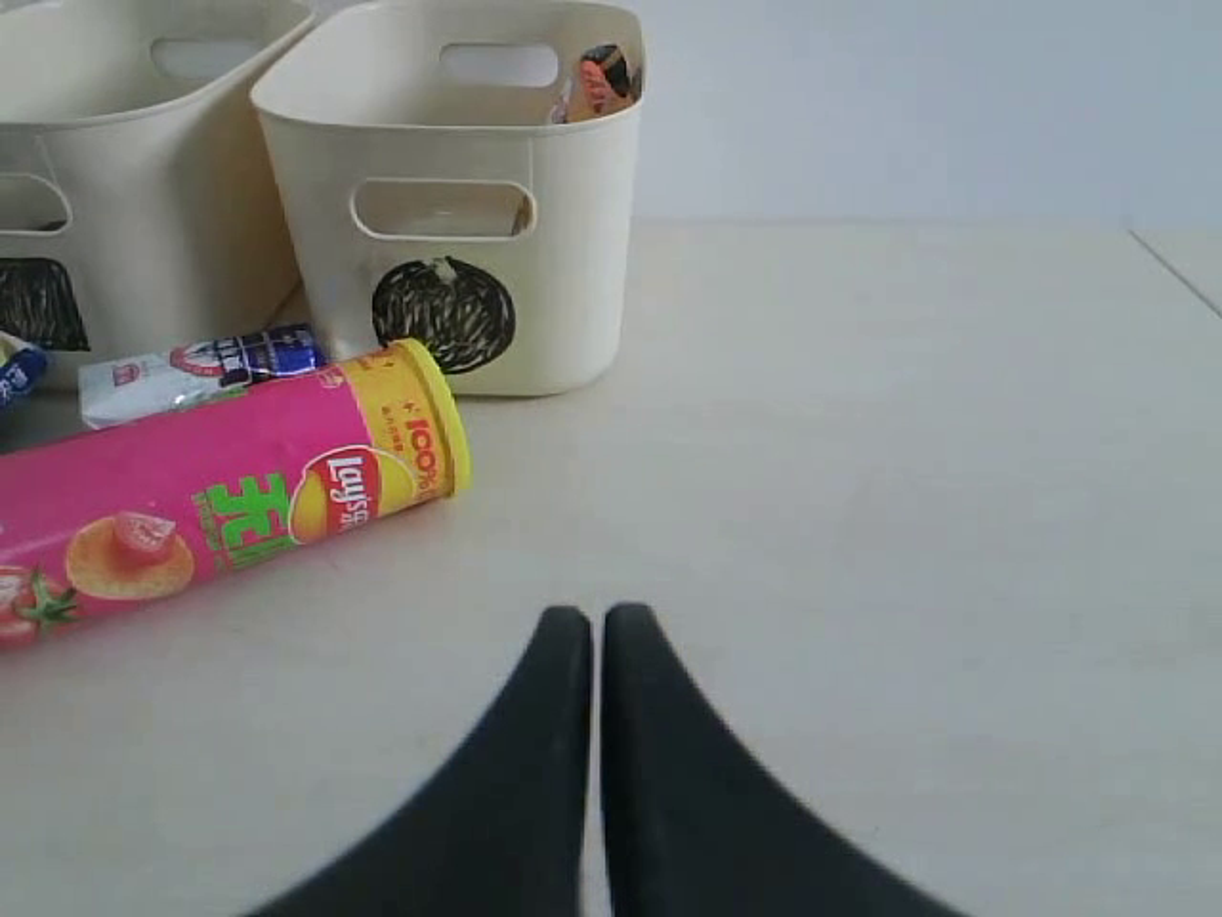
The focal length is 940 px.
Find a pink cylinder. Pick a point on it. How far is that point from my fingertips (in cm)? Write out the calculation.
Where the fingertips would meet: at (604, 667), depth ≈ 12.0 cm
Pink cylinder: at (209, 507), depth ≈ 34.6 cm
Ahead = object depth − fingertip depth = 34.6 − 12.0 = 22.6 cm
Right of the fingertips ≈ -14.5 cm
Down from the fingertips ≈ 0.1 cm
Total distance = √(ahead² + right² + down²) = √(22.6² + (-14.5)² + 0.1²) = 26.9 cm
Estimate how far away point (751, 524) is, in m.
0.409
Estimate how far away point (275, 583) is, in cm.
37.8
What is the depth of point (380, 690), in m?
0.334
